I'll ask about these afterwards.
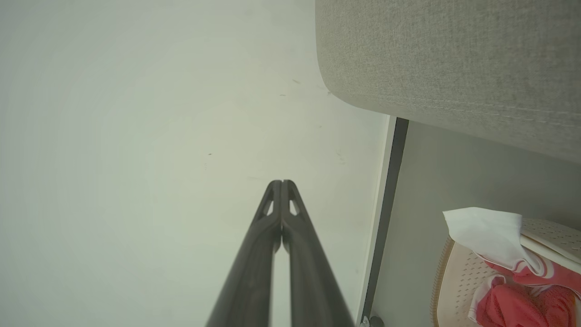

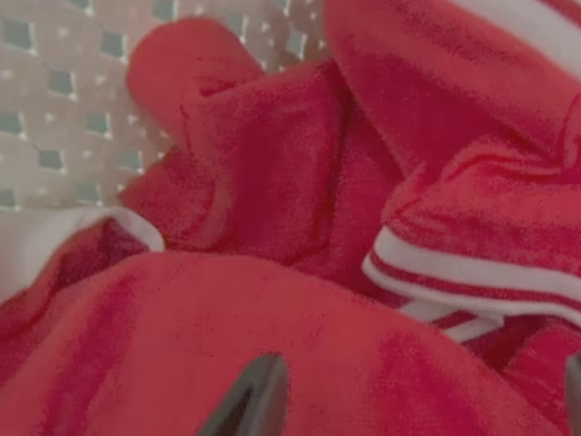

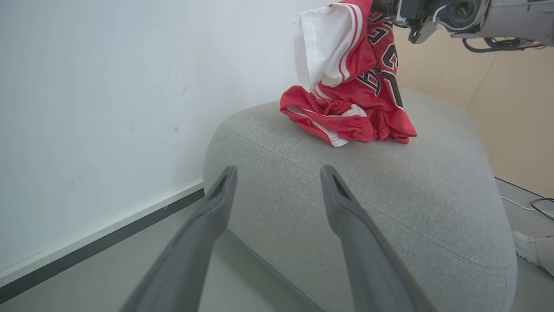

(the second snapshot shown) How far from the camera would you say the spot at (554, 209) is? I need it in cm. Approx. 13 cm
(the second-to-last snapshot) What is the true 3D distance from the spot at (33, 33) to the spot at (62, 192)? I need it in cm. Approx. 4 cm
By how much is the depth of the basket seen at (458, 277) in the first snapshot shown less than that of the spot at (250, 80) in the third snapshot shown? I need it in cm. 20 cm
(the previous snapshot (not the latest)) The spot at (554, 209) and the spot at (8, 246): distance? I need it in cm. Approx. 12 cm
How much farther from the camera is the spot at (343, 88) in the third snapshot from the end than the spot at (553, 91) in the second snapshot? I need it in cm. 22 cm
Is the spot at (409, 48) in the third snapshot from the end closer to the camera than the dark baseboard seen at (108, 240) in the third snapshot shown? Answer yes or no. Yes
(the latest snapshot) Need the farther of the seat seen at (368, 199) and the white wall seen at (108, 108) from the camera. The white wall
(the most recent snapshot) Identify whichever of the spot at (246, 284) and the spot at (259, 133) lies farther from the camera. The spot at (246, 284)
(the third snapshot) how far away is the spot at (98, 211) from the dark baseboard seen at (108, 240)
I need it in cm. Approx. 8 cm
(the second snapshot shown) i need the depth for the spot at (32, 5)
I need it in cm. Approx. 15 cm
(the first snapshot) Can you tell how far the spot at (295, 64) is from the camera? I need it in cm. Approx. 55 cm
